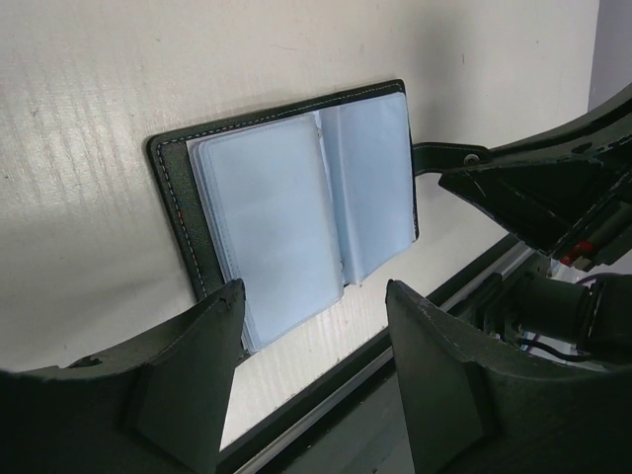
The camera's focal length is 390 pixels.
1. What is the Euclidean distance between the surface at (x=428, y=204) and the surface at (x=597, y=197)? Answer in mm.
101 millimeters.
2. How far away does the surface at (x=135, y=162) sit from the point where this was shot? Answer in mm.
130 millimeters.
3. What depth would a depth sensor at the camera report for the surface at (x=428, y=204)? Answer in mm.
273 millimeters.
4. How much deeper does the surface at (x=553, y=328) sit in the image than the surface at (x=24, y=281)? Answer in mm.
271 millimeters.
